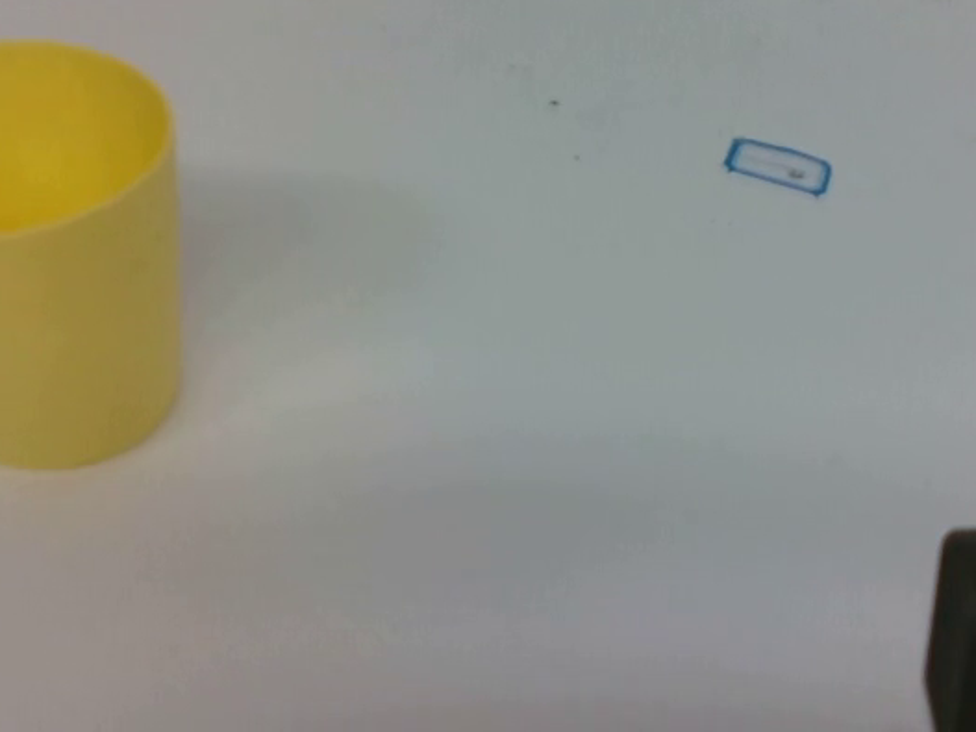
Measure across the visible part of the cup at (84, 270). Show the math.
Actual size ≈ 10.4 cm
Opposite edges: (84, 49), (84, 464)
Size in the image = 464 − 49 = 415 px
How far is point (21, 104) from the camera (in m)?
0.28
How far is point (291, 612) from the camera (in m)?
0.27
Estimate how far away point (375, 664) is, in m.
0.26
